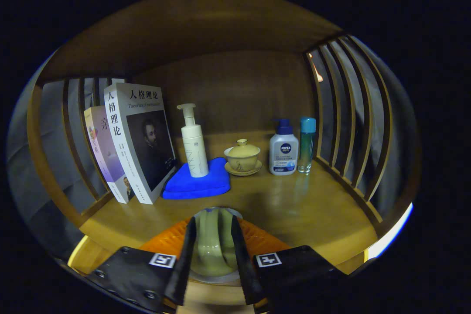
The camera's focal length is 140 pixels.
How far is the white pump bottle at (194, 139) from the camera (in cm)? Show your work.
Physical size: about 4.3 cm
Edge pixels: (182, 142), (203, 138)
Size in the image = sqrt((203 - 182)^2 + (142 - 138)^2) = 21 px
Depth = focal length * physical size / size in the image = 140 * 4.3 / 21 = 28.7 cm
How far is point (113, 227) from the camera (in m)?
0.184
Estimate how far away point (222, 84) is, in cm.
31.0
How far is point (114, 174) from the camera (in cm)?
23.1
